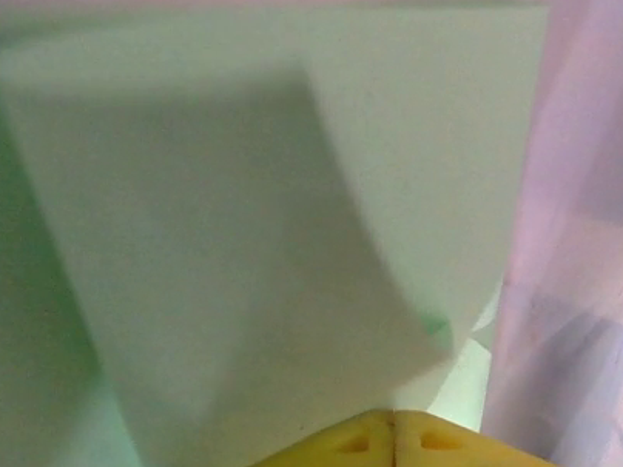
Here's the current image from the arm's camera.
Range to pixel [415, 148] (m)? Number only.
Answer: 0.079
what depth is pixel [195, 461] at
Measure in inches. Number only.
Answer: 2.8
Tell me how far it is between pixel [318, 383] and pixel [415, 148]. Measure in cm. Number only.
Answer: 3.3
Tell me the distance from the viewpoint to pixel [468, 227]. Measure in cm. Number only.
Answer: 9.4
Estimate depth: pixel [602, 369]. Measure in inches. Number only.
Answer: 7.2
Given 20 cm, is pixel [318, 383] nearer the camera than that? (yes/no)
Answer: Yes.
